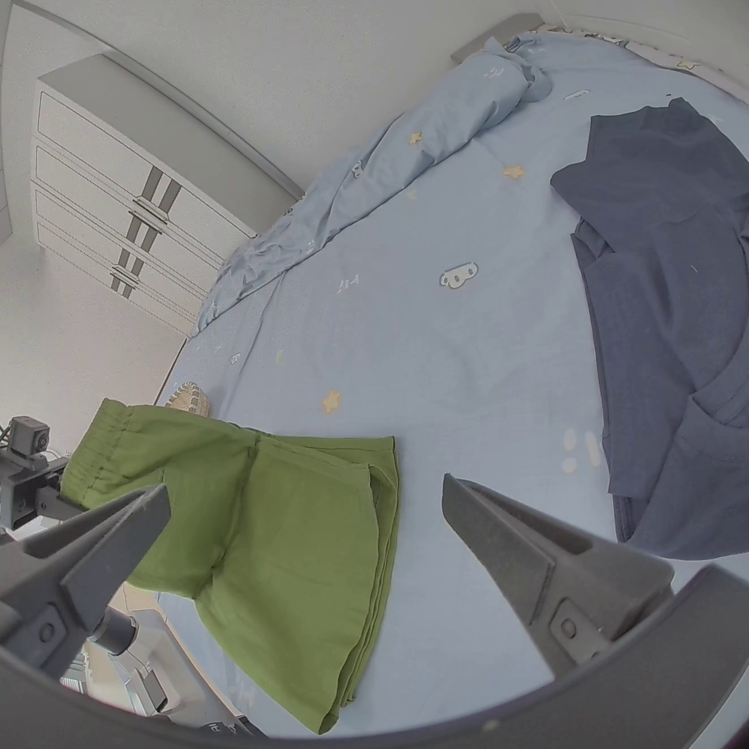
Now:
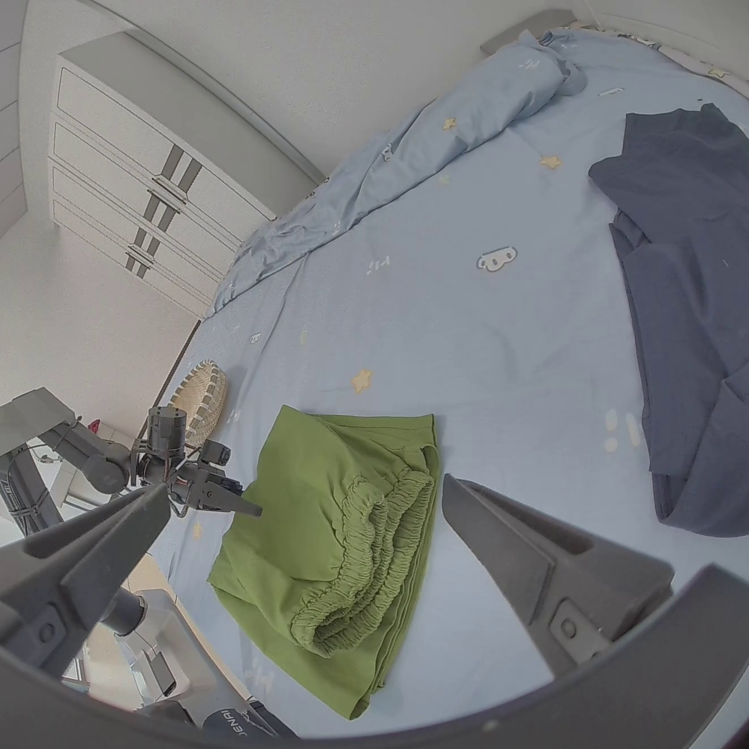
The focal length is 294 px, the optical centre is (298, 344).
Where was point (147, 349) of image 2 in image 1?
[136, 368]
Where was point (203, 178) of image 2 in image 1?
[183, 199]
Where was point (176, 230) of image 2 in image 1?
[159, 250]
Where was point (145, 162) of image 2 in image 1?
[126, 184]
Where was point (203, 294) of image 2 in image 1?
[189, 313]
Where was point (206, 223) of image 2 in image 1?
[188, 242]
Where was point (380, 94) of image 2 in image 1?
[354, 108]
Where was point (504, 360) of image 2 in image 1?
[464, 380]
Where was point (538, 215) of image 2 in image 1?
[500, 228]
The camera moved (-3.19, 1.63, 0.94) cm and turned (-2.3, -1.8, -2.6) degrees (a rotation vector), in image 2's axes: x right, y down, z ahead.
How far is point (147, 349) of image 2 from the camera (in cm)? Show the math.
Match in image 1: (136, 368)
Lens distortion: too large to triangulate
Depth by eye ≈ 301.8 cm
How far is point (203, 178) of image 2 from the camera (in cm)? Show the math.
Match in image 1: (183, 199)
Lens distortion: too large to triangulate
Depth by eye ≈ 138.1 cm
